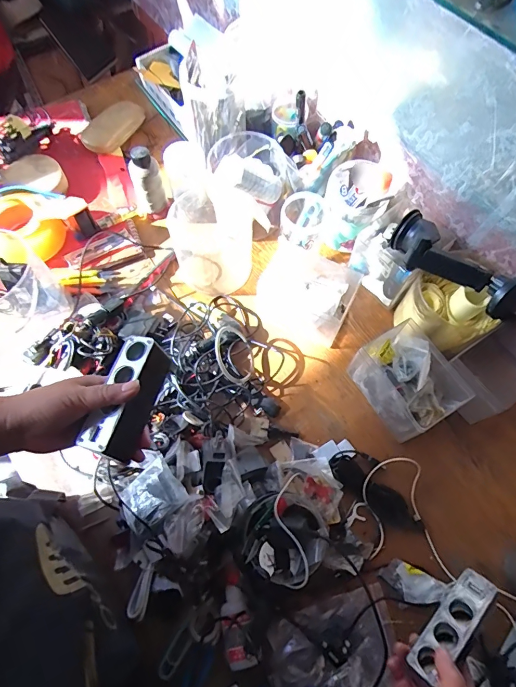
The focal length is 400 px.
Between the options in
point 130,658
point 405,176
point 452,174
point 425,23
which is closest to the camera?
point 130,658

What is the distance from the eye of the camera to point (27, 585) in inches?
9.33

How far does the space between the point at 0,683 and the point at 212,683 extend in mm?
343

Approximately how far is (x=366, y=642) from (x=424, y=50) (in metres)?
0.727

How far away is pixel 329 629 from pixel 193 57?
805 millimetres

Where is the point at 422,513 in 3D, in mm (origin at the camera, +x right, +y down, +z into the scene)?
(222, 230, 534)

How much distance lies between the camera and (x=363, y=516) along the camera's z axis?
53.6cm

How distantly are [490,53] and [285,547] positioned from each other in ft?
2.001

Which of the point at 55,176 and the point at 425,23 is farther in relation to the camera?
the point at 55,176

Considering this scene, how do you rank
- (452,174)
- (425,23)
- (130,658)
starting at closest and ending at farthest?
(130,658) → (425,23) → (452,174)

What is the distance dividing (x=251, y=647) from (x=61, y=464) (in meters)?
0.325

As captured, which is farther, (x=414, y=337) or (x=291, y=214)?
(x=291, y=214)

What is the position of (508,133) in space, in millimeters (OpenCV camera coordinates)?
(294, -247, 465)

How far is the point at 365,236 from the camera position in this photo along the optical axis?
62.8cm

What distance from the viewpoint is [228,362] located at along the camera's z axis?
60.4cm

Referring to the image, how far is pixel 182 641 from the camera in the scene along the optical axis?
0.464 m

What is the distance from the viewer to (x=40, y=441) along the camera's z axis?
1.153 feet

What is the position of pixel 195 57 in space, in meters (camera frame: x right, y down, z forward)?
(-0.095, -0.438, 0.606)

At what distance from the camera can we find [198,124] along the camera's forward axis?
2.142ft

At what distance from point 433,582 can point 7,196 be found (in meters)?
0.834

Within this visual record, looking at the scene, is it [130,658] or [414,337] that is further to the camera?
[414,337]

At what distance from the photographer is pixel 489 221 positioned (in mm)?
541

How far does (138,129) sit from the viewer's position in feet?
2.693
